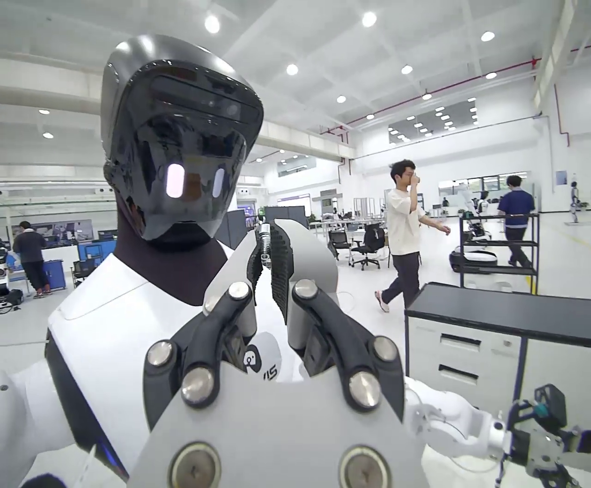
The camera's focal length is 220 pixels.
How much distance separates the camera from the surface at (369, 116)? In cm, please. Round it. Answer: 620
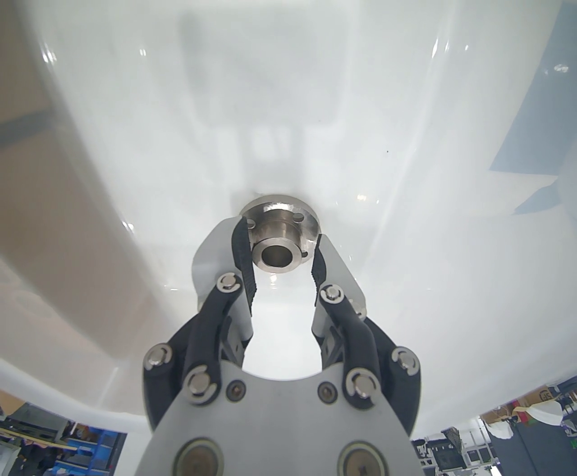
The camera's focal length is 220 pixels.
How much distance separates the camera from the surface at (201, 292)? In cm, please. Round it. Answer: 9
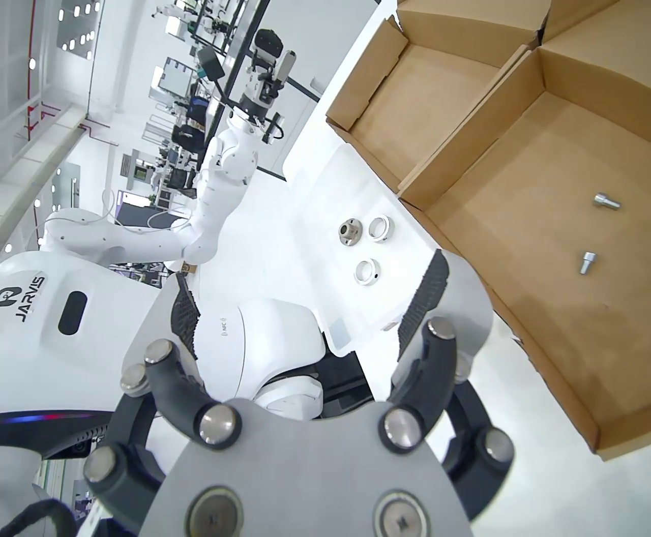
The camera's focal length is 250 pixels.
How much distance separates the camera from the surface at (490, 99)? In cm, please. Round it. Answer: 26
